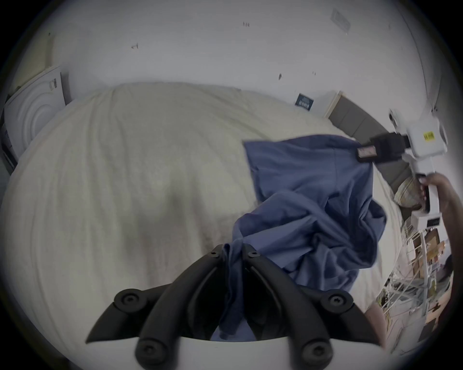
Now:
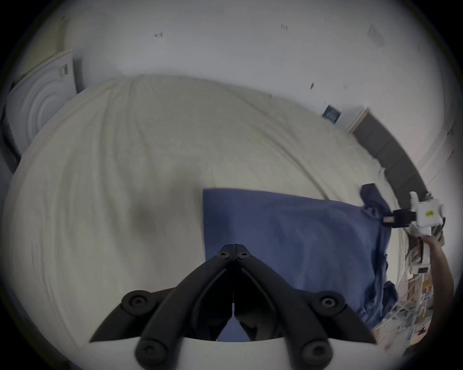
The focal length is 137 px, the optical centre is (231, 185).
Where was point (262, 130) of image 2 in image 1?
[220, 112]
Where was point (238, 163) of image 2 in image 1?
[192, 133]
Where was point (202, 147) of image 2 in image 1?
[164, 126]
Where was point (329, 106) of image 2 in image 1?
[300, 94]
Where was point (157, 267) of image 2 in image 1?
[117, 204]
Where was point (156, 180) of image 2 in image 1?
[126, 149]
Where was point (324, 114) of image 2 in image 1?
[297, 103]
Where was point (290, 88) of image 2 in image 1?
[258, 82]
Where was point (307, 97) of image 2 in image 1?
[277, 88]
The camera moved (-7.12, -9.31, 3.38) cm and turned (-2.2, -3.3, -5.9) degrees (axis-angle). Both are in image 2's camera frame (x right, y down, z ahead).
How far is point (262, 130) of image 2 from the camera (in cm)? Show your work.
In image 1: (220, 112)
Lens distortion: too large to triangulate
Estimated depth ≈ 34.8 cm
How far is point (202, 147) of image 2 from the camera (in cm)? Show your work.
In image 1: (164, 126)
Lens distortion: too large to triangulate
Estimated depth ≈ 25.3 cm
